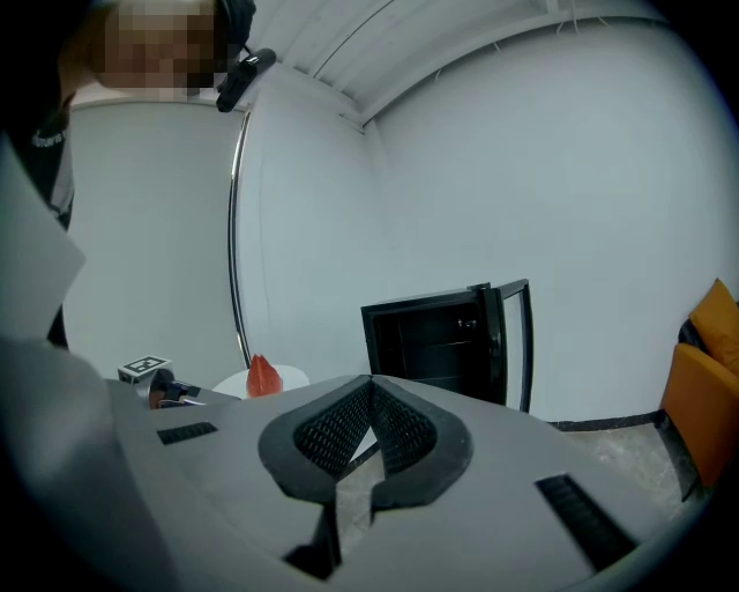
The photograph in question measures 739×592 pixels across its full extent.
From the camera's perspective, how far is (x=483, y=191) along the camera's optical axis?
812mm

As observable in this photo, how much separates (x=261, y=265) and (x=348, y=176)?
0.885 metres

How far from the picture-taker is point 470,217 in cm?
88.5

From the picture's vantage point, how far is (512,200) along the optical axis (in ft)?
2.355

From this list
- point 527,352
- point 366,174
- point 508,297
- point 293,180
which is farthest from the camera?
point 366,174

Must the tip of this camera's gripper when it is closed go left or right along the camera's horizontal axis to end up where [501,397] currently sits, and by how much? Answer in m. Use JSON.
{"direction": "right", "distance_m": 0.369}

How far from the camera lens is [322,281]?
883 mm

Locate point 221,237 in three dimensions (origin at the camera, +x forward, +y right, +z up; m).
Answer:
(0.681, -0.745, 0.272)

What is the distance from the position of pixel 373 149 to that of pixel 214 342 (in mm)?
1758

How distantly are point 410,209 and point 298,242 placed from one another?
2.518 ft

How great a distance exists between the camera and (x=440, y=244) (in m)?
1.021

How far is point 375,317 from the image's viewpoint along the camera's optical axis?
55.8 cm

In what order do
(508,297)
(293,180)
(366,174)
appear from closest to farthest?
(508,297)
(293,180)
(366,174)

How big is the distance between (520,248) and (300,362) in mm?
1223

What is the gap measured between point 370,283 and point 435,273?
420 millimetres

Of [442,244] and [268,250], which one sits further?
[442,244]

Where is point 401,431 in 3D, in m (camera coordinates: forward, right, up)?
(0.074, 0.015, -0.070)

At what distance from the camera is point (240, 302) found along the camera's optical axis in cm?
64.9

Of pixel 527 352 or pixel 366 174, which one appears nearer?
pixel 527 352

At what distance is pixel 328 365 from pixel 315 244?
630mm

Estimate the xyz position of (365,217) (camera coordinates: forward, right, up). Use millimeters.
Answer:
(1153, -47, 517)

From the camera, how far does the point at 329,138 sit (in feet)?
3.466

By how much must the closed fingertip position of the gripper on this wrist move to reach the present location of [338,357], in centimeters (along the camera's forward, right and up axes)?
(75.8, -16.6, -28.5)

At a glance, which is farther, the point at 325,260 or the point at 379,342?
the point at 325,260

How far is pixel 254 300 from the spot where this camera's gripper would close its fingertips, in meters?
0.734

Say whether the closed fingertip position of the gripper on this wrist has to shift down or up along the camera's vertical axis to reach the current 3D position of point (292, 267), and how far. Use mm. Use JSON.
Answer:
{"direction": "up", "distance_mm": 173}

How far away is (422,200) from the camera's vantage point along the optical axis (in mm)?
1065
